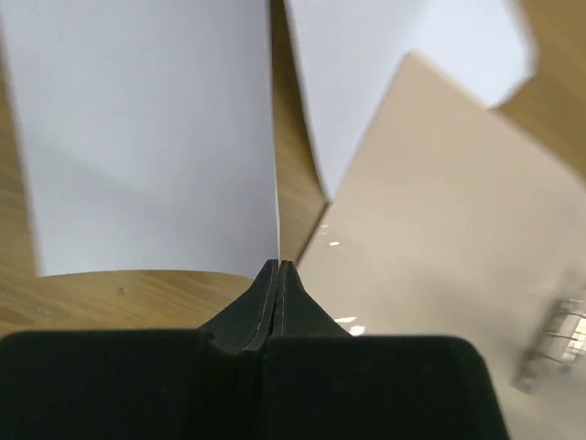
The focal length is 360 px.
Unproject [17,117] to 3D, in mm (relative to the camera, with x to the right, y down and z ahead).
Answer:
(-167, -64, 213)

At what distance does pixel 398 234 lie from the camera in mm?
295

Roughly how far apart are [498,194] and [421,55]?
14.0cm

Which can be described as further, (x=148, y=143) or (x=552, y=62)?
(x=552, y=62)

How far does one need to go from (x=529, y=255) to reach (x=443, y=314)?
0.10 meters

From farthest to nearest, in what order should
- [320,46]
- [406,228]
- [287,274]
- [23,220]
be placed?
1. [406,228]
2. [320,46]
3. [23,220]
4. [287,274]

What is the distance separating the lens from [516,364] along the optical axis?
35.3cm

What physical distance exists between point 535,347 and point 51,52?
0.47 m

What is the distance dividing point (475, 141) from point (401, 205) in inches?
3.45

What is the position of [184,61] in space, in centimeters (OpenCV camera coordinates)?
(-7.3, -10.6, 23.3)

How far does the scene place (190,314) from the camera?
0.26 metres

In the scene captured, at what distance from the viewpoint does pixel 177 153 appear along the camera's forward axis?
0.788ft

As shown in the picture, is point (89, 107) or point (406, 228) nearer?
point (89, 107)

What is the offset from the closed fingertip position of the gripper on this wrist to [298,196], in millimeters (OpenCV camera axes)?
(9, -39, 118)

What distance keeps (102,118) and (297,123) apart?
0.421 ft

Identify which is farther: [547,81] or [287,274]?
[547,81]

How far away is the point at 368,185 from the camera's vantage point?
0.923 feet

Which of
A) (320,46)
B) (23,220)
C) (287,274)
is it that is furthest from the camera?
(320,46)

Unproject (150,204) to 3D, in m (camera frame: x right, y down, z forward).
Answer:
(-0.097, -0.013, 0.241)

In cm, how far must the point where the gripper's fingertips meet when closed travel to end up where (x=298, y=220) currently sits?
12.3

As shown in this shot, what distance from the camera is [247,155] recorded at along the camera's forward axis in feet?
0.83

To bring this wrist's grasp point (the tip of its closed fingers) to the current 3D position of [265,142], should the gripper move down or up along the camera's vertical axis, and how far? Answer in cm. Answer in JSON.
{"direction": "up", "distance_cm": 7.7}

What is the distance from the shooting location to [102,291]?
0.24 metres

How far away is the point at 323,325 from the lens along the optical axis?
0.270 feet

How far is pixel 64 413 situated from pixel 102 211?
23.1 centimetres

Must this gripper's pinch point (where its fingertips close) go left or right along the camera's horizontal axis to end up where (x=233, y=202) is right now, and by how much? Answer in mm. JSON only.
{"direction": "left", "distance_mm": 37}

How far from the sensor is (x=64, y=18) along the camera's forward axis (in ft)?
0.69
